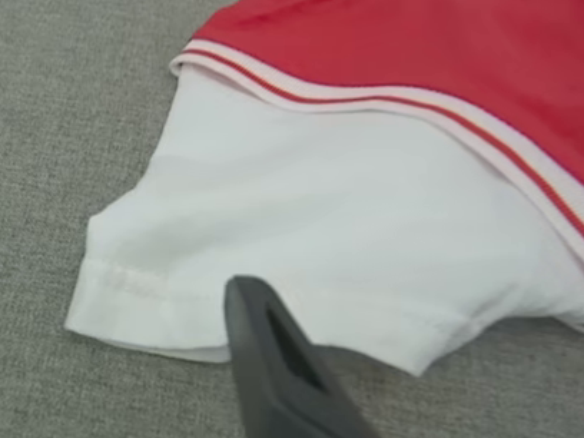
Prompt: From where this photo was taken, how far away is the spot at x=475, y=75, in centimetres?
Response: 23.4 cm, roughly.

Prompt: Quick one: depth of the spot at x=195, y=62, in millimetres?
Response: It's 227 mm away.

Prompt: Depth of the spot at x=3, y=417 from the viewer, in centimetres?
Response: It's about 13.9 cm away.

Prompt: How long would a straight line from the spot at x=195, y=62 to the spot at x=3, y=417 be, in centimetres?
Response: 13.2 cm

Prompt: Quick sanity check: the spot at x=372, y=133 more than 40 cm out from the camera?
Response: no

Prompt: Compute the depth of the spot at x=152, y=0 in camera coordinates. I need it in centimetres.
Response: It's about 26.8 cm away.

